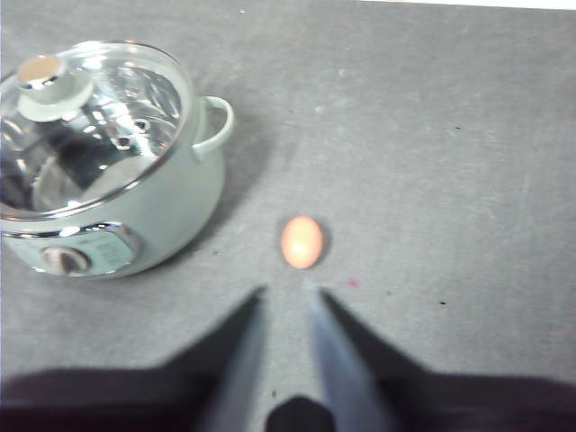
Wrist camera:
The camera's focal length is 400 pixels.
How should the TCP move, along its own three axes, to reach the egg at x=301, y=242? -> 0.8 cm to the right; 10.5 cm down; 26.2 cm forward.
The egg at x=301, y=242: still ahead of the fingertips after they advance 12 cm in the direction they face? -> Yep.
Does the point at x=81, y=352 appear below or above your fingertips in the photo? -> Below.
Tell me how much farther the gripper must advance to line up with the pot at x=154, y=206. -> 23.9 cm.
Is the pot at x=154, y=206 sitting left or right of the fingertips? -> Left.
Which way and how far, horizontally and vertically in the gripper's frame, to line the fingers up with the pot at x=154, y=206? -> 13.0 cm to the left; 5.7 cm down.
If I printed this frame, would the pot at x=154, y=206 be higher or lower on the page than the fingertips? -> Higher.
